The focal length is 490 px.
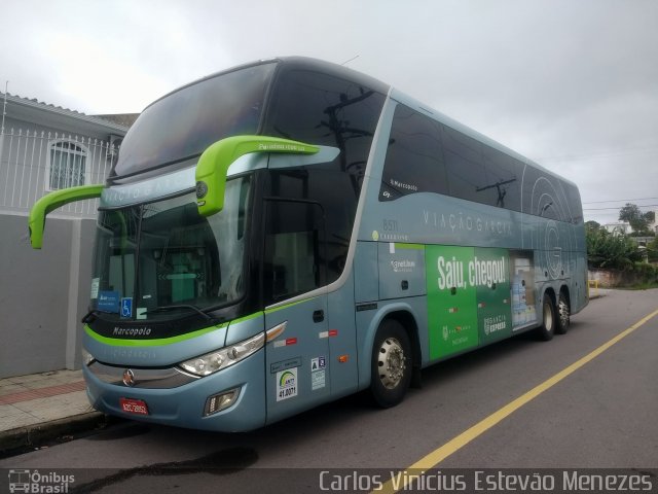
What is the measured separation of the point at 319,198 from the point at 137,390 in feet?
8.12

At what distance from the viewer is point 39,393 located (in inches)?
256

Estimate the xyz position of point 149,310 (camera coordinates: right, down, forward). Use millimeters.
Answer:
(-1650, 582, 4488)

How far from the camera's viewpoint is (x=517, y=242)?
968cm

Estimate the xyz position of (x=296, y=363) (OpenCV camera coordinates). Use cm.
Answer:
(-30, 108, 453)

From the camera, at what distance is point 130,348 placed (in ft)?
14.4

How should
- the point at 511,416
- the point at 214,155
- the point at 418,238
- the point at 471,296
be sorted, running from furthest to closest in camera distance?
1. the point at 471,296
2. the point at 418,238
3. the point at 511,416
4. the point at 214,155

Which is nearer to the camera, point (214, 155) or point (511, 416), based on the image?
point (214, 155)

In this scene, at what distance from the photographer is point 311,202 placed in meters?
4.86

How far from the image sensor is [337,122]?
17.7ft

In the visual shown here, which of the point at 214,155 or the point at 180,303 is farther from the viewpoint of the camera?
the point at 180,303

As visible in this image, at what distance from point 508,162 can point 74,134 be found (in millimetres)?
9792

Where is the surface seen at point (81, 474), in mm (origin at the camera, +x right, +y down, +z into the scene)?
(-2152, 1982, 4246)

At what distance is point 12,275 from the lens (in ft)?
23.9

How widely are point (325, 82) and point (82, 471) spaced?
14.6ft

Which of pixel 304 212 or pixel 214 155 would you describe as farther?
pixel 304 212

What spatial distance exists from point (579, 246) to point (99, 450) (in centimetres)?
1312

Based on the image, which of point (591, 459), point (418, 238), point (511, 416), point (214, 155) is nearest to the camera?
point (214, 155)

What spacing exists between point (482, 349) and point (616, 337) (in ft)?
12.5

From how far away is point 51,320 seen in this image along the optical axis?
7.68 meters

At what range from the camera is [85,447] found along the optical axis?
5.00 m

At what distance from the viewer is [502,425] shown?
5.21 metres

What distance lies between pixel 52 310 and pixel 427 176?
6.14 m
